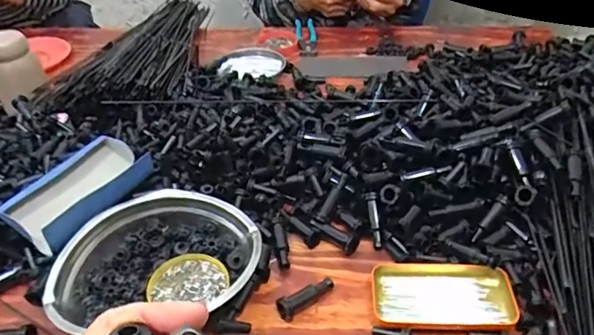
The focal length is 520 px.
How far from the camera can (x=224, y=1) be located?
2152 millimetres

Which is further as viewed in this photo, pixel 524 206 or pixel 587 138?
pixel 587 138

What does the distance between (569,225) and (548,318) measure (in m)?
0.118

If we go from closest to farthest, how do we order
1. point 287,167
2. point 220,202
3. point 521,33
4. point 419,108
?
point 220,202
point 287,167
point 419,108
point 521,33

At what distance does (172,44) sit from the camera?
3.428ft

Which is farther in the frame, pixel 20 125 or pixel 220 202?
pixel 20 125

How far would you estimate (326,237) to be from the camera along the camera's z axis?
636 mm

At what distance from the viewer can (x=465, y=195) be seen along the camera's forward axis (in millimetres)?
630

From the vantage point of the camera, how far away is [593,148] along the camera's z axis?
0.649m

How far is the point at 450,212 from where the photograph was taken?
62.7 centimetres

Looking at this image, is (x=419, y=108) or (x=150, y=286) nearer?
(x=150, y=286)

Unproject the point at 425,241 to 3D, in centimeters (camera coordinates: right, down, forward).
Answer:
(15.2, 8.7, 61.0)

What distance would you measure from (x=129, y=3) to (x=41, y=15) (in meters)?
0.805

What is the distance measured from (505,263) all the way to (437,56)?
1.759 ft

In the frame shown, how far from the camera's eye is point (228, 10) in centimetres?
216.6

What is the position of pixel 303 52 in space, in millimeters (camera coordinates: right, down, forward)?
(14, -237, 1064)

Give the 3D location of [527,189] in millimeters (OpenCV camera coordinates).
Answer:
(268, 26, 601)

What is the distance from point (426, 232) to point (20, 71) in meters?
0.726

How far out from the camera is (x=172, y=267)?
574mm

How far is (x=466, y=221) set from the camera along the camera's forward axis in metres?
0.622

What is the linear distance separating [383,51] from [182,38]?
1.387 feet

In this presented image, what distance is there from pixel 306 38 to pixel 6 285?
0.751 meters

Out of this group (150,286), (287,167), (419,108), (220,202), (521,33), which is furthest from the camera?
(521,33)
